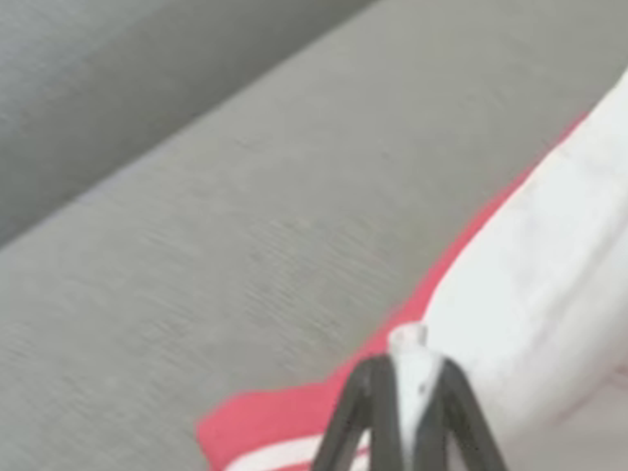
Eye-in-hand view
Need depth of the spot at column 547, row 84 from the camera. In mm, please. Number only.
320
Need depth of the spot at column 566, row 26 from the camera. In mm, please. Number only.
349
Need depth of the spot at column 350, row 306 from the camera. In mm, please. Number only.
254
Need depth of the spot at column 76, row 40 from the camera. In mm, please. Number only.
488
Need depth of the spot at column 54, row 318 from the camera. In mm, please. Number only.
282
Need depth of the spot at column 574, row 118 from the camera. In mm, please. Number only.
301
What's the camera depth reading for the spot at column 334, row 170 in mm? Number only.
307
Give me the direct distance from the spot at column 566, row 26 to the spot at column 76, row 40. In mm, please. Number only.
283
